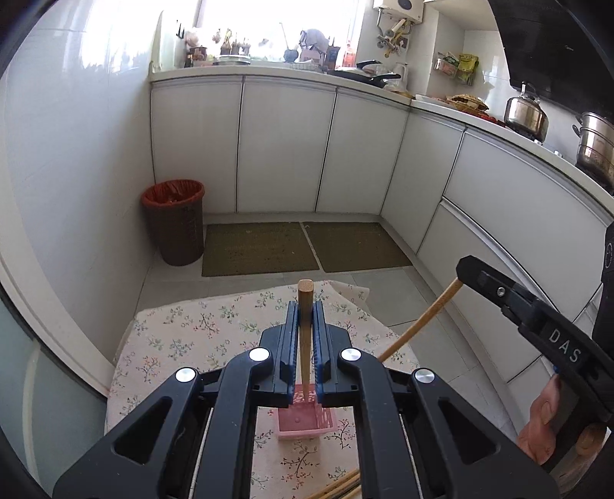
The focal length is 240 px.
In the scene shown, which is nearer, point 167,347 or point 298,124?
point 167,347

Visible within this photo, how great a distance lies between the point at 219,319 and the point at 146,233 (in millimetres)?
671

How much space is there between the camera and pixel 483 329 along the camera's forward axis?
66.3 cm

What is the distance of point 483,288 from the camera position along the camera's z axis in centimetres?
11.2

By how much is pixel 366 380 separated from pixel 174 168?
3.609 ft

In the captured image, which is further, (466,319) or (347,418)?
(466,319)

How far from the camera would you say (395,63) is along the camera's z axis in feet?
3.83

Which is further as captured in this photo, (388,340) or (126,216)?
(126,216)

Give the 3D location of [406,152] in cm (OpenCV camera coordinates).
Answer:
(49.7, -49.4, 104.1)

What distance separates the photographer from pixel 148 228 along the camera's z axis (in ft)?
2.79

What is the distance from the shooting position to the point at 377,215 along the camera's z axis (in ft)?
4.41

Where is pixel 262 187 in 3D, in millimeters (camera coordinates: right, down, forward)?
(-211, -296, 1070)

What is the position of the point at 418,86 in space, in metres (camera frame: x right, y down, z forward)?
(0.724, -1.079, 1.145)

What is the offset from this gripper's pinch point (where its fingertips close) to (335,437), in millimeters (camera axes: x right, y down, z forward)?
(45, 264, 162)

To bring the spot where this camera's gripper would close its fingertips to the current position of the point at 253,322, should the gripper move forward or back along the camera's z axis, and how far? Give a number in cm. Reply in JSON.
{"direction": "forward", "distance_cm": 31.5}

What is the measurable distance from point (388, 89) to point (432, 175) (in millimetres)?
631

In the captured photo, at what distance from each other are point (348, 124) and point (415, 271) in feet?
2.54

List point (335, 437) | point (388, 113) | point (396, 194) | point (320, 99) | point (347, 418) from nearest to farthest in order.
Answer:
1. point (335, 437)
2. point (347, 418)
3. point (320, 99)
4. point (388, 113)
5. point (396, 194)

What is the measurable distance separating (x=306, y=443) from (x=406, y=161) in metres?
1.19

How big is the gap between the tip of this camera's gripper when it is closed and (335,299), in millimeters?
406

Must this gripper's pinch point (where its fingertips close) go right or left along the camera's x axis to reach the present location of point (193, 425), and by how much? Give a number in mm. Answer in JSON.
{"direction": "left", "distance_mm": 35}

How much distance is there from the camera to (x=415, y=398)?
56 millimetres

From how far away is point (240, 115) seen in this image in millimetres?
830

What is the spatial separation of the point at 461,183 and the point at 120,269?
1.25m

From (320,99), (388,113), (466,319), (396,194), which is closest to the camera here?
(466,319)

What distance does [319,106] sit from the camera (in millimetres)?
883

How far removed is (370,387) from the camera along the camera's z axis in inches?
2.47
